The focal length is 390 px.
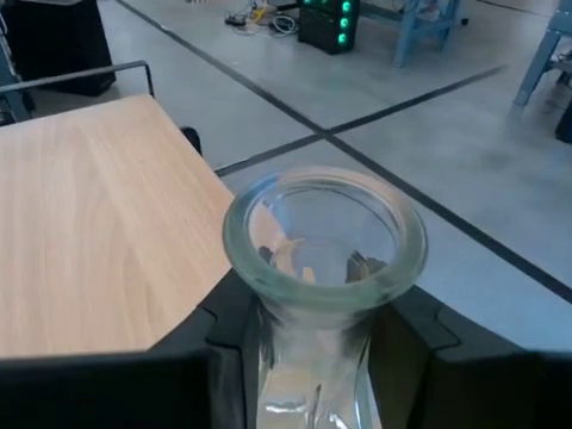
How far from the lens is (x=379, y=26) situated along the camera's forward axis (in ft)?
11.04

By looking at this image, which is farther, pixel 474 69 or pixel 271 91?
pixel 474 69

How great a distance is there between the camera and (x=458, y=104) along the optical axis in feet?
8.05

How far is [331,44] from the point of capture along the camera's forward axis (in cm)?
299.5

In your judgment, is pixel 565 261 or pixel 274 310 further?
pixel 565 261

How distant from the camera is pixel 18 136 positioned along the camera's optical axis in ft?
1.06

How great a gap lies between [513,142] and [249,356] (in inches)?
95.93

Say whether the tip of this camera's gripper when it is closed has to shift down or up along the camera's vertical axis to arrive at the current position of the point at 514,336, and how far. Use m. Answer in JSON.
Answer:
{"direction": "down", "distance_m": 0.373}

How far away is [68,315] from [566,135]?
2.62 m

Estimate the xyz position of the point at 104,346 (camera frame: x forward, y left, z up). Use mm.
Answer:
(182, 88, -64)

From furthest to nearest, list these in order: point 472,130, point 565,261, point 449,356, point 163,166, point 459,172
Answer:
point 472,130 > point 459,172 > point 565,261 > point 163,166 > point 449,356

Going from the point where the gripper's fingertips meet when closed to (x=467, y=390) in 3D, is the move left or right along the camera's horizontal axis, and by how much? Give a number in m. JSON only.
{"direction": "right", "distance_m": 0.019}

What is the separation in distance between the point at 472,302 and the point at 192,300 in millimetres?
1367

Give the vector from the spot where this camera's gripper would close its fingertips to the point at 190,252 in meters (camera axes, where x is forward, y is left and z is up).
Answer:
(0.120, 0.062, -0.005)

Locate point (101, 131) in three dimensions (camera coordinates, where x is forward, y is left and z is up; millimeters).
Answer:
(331, 163, 73)

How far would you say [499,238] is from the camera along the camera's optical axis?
1.59m

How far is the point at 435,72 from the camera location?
281.8cm

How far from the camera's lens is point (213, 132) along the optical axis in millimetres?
2141

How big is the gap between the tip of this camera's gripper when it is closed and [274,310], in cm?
2.9

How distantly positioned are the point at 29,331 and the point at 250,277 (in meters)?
0.17

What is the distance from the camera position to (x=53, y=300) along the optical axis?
20.0 cm

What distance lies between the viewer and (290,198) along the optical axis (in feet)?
0.32

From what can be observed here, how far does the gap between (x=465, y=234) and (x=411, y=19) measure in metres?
1.80

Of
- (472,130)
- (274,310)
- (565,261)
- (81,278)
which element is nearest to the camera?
(274,310)

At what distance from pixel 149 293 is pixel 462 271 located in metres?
1.46

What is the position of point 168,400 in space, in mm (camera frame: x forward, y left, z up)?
(36, 11, -17)

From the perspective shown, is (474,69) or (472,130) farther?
(474,69)
